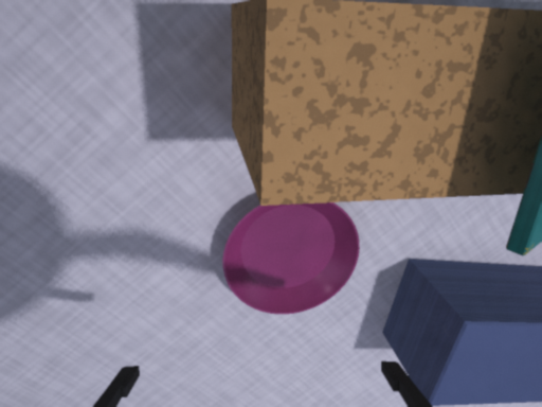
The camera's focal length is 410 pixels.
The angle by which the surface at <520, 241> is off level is 60 deg.
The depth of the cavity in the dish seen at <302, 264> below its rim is 1.0 cm.
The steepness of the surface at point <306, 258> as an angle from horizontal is 0 deg.
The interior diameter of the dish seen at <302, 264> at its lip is 7.0 cm.
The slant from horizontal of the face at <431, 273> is 90 deg.
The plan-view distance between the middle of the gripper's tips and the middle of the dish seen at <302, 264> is 2.8 cm.
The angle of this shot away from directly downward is 27 deg.
